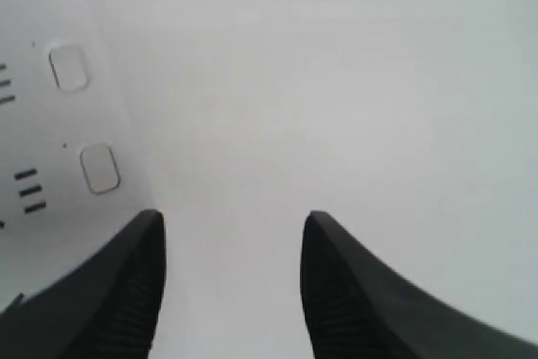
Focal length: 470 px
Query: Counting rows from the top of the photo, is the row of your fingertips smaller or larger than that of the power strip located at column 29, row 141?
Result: larger
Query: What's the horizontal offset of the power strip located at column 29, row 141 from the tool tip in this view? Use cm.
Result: left by 7.7
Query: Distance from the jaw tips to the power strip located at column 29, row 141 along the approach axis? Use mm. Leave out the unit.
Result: 71
